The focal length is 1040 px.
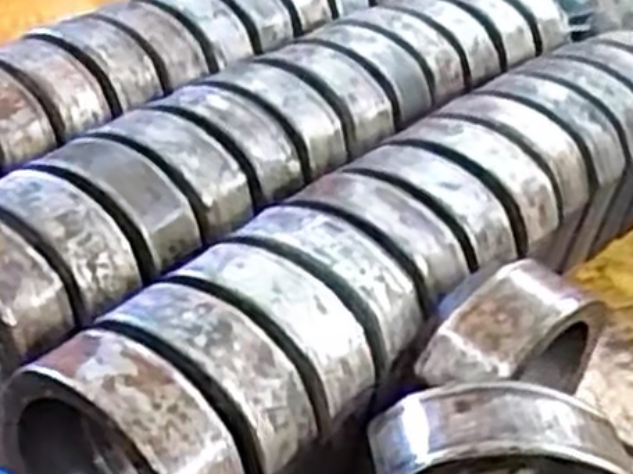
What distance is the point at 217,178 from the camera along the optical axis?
1.185 meters

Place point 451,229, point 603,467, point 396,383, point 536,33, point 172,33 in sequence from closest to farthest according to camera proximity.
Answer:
point 603,467
point 396,383
point 451,229
point 172,33
point 536,33

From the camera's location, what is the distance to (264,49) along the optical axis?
4.714 ft

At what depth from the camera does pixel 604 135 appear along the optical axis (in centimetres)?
142.4

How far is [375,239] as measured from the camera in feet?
3.700

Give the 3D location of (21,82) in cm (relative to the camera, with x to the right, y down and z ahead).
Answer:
(-35.7, -18.7, 122.2)

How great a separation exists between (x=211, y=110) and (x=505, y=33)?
583 mm

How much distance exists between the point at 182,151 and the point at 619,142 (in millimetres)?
595

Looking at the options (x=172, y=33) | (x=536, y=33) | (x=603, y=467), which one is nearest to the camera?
(x=603, y=467)

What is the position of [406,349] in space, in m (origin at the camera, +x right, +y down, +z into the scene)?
(0.081, 0.107, 1.052)

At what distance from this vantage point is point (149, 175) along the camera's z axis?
3.718 ft

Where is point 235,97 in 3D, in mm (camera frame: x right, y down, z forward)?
(-100, -172, 1287)

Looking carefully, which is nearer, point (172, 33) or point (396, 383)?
point (396, 383)

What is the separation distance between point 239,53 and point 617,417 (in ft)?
2.159

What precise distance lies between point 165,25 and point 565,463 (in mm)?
799

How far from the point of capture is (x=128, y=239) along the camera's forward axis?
1.070m

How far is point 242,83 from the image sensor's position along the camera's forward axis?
4.340ft

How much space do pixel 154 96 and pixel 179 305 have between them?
1.450ft

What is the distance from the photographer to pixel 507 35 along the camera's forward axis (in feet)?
5.402

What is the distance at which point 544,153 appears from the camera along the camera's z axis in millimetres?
1340

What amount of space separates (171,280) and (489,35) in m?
0.793

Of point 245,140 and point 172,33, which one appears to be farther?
point 172,33

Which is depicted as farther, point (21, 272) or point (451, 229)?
point (451, 229)
